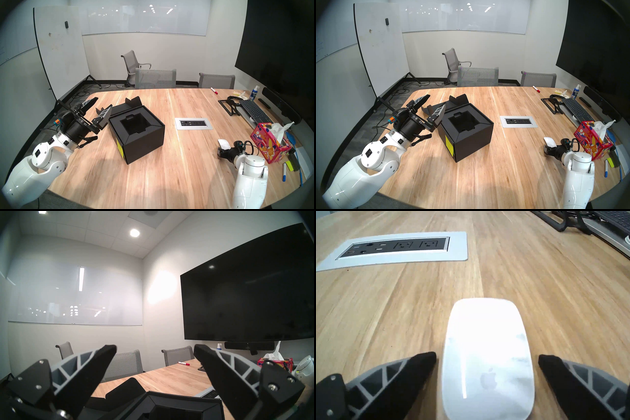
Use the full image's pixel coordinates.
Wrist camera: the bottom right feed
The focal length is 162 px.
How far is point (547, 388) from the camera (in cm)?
10.6
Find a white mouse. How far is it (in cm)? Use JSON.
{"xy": [488, 363], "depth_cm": 10.1}
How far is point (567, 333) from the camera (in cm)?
14.2
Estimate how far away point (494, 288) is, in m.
0.184
